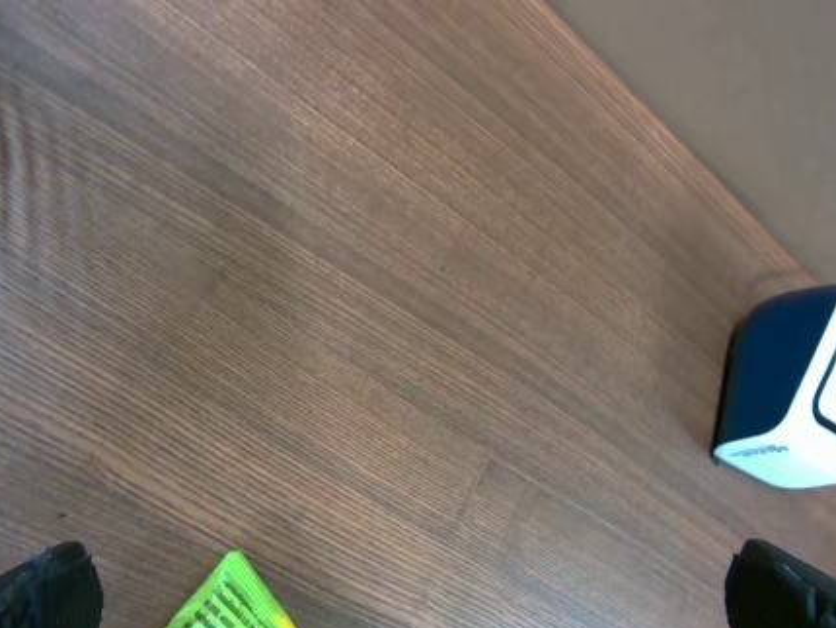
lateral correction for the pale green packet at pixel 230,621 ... Left by 6.8 cm.
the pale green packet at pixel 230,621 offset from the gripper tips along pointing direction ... 9.4 cm.
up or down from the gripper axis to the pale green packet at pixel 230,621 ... Down.
